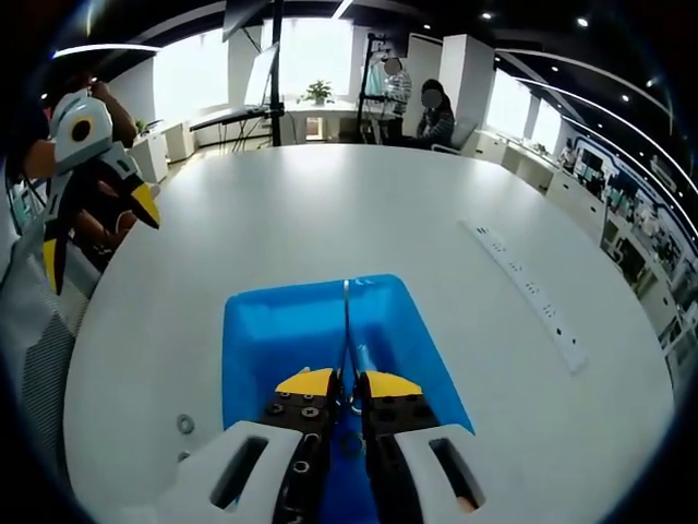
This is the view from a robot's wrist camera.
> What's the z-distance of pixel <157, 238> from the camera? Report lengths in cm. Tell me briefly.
Pixel <157, 238> sits 25.4 cm from the camera.
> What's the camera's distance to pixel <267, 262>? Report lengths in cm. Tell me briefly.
From the lens, pixel <267, 262> is about 23.7 cm away.
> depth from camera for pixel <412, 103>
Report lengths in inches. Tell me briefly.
The depth of pixel <412, 103> is 116.7 in.
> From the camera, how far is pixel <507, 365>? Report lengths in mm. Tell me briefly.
The estimated depth of pixel <507, 365> from the camera is 163 mm.
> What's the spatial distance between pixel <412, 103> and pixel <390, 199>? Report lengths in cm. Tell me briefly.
The vector from pixel <412, 103> to pixel <390, 199> has a length of 376.0 cm.
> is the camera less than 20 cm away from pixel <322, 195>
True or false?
False
